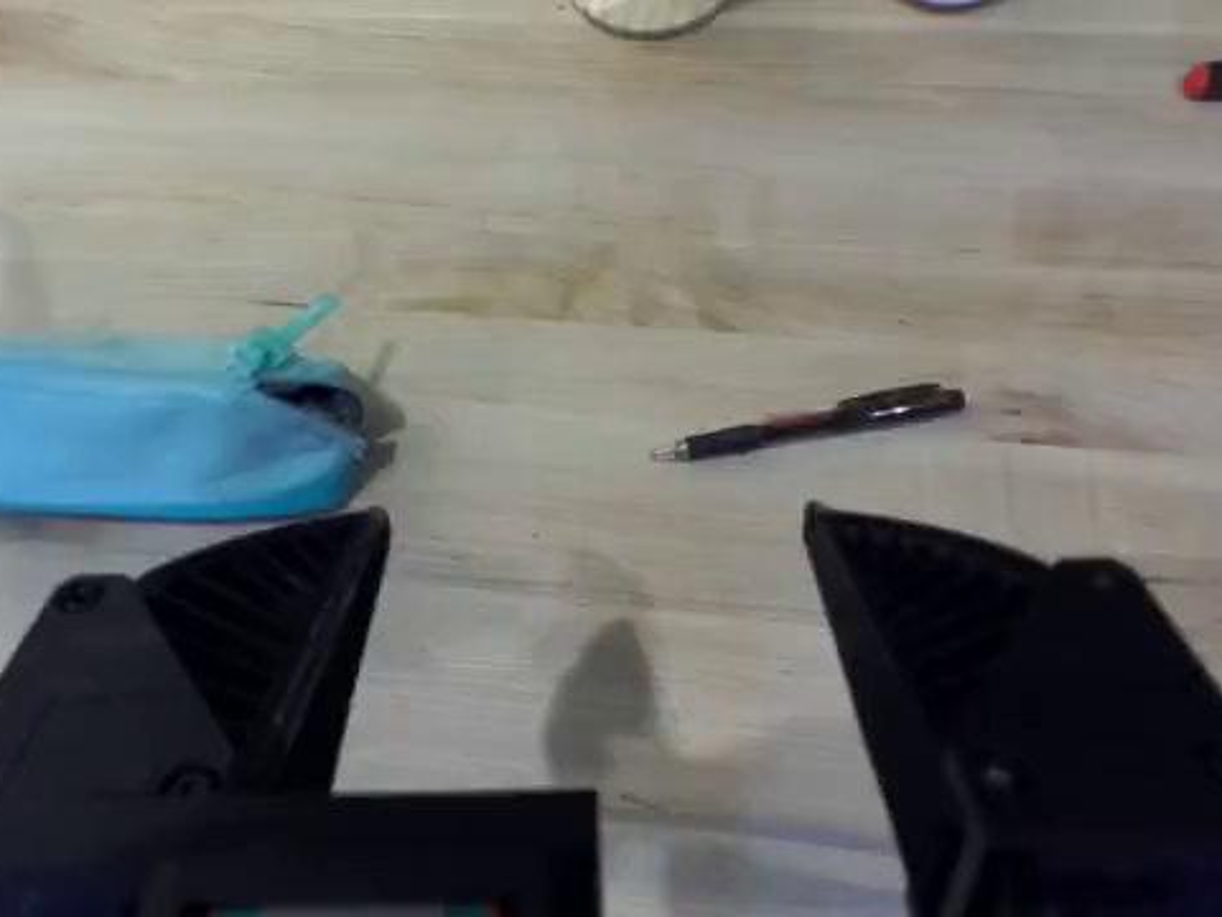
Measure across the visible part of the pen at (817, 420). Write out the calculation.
Real size ≈ 14.2 cm
Endpoints: (654, 449), (962, 395)
Size in the image = √((962 - 654)² + (449 - 395)²) = 313 px
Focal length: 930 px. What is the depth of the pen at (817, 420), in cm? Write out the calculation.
Depth = focal length · real size / size in the image = 930 · 14.2 / 313 = 42.2 cm
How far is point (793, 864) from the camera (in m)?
0.38
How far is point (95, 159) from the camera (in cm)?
52.9
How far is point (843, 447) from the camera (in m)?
0.43
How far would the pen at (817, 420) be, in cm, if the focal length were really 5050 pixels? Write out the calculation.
Depth = focal length · real size / size in the image = 5050 · 14.2 / 313 = 229.1 cm
